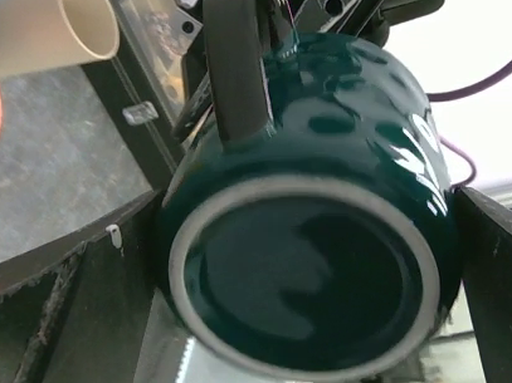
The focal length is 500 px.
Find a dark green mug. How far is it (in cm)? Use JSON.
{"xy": [306, 239], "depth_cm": 11.7}
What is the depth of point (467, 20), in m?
0.886
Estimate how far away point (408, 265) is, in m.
0.118
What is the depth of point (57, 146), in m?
0.565
